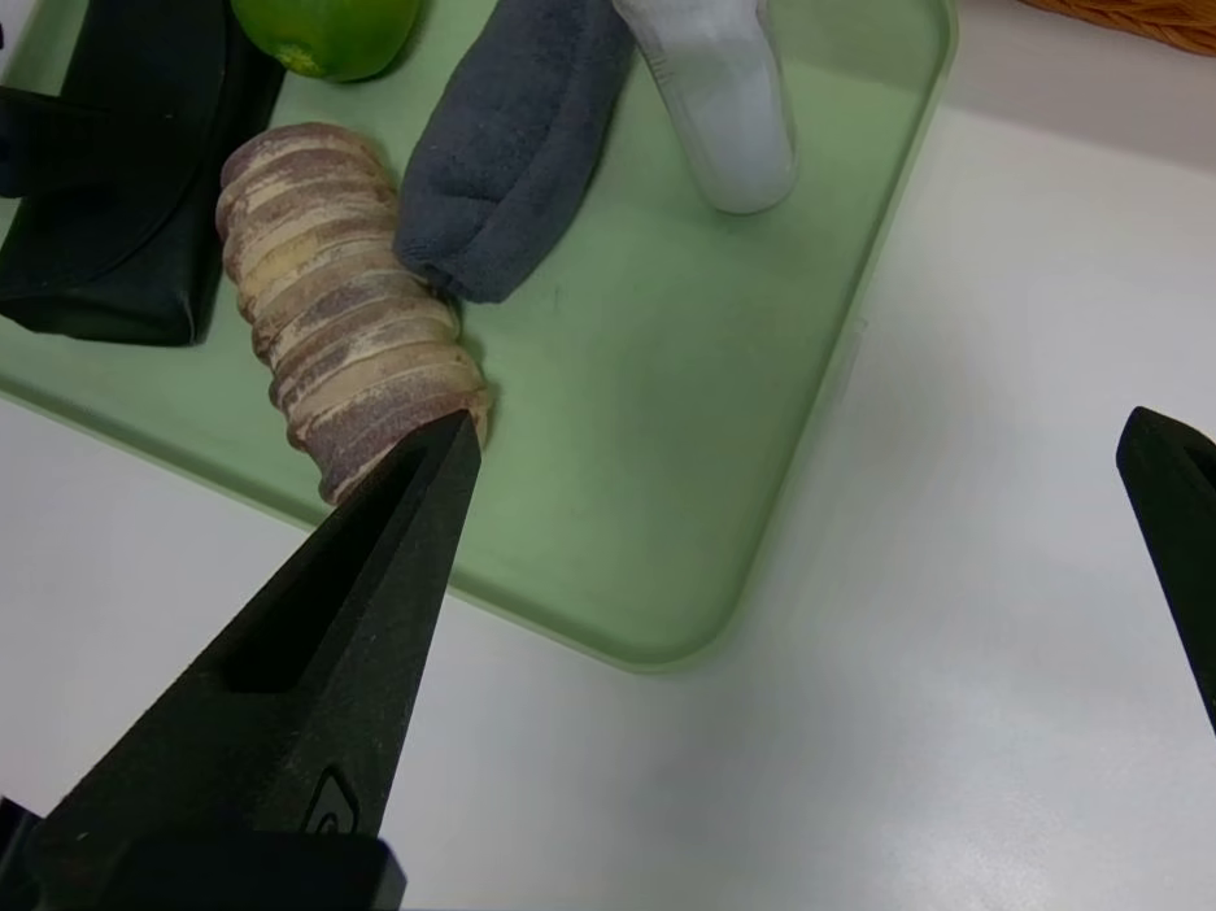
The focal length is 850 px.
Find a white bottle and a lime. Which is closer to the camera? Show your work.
White bottle: at (701, 62), depth ≈ 21.7 cm
Lime: at (332, 40), depth ≈ 30.4 cm
Comparison: 21.7 < 30.4
Answer: white bottle
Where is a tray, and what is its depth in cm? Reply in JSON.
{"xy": [661, 352], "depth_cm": 30.5}
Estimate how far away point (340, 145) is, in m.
0.30
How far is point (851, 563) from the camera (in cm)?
28.5
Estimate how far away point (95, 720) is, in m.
0.32
